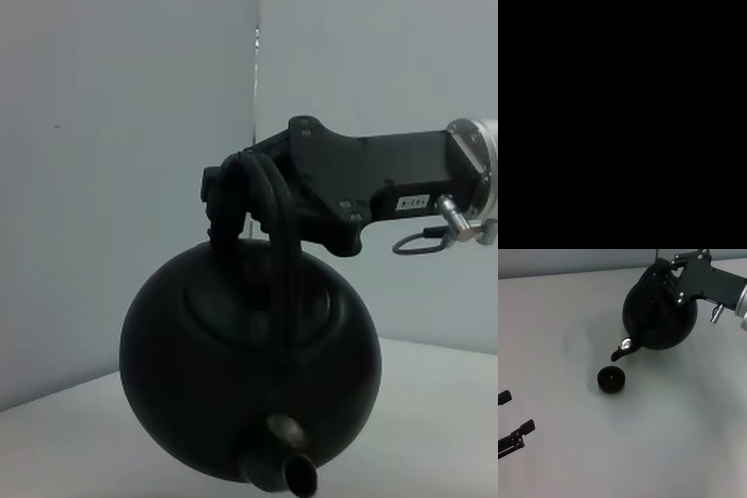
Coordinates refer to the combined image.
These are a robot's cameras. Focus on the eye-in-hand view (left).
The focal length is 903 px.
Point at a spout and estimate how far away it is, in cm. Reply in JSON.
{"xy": [290, 470], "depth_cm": 36.8}
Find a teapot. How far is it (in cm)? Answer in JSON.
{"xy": [246, 359], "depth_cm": 39.1}
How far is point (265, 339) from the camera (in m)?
0.395
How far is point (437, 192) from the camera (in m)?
0.450
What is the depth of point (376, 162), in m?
0.440
